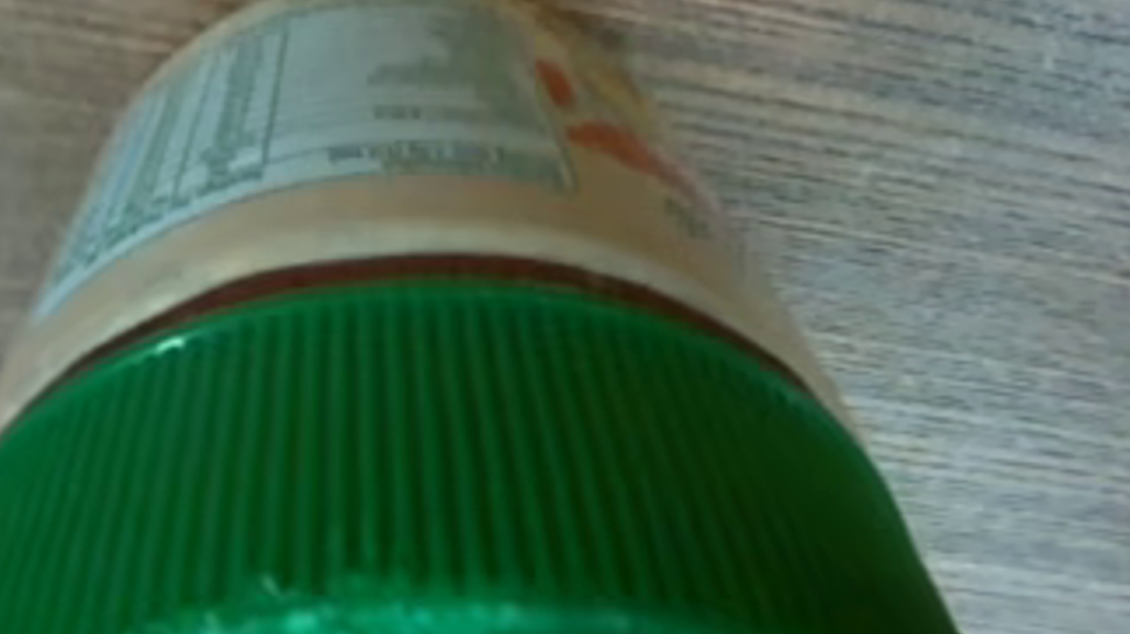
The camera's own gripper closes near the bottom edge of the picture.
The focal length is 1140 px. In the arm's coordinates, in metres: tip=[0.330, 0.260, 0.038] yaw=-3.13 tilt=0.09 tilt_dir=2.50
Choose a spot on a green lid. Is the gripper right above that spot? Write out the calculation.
Green lid: pixel (428, 565)
Where the gripper would land: (385, 320)
Gap right in the image ≈ -0.001 m
Gap up in the image ≈ 0.039 m (as if seen from straight overhead; perspective puts the point's pixel below the landing spot)
Image right, in the arm's axes = (cos(yaw), sin(yaw)) = (cos(-3.13), sin(-3.13)) = (-1.000, -0.012)
Image up, in the arm's axes = (-sin(yaw), cos(yaw)) = (0.012, -1.000)
Move = gap right × image right + gap up × image up = -0.001 × (-1.000, -0.012) + 0.039 × (0.012, -1.000) = (0.001, -0.039) m
Goal = tip + move = (0.330, 0.260) + (0.001, -0.039) = (0.331, 0.221) m
Length of the move = √(0.001² + (-0.039)²) = 0.039 m
Lined up (within 0.02 m)? 0.039 ≥ 0.02, so no
